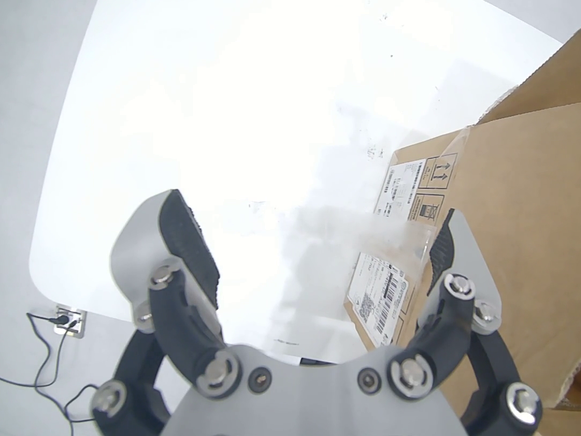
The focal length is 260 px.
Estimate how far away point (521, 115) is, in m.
0.160
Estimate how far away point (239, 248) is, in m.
0.347
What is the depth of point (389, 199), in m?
0.332
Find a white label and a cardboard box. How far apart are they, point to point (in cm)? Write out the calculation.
White label: pixel (377, 290), depth ≈ 28.4 cm
Cardboard box: pixel (559, 181), depth ≈ 12.6 cm
Gap in the image plane ≈ 12.5 cm
Depth gap = 28.4 - 12.6 = 15.8 cm
Straight-line distance = √(gap in the image plane² + depth gap²) = √(12.5² + 15.8²) = 20.1 cm
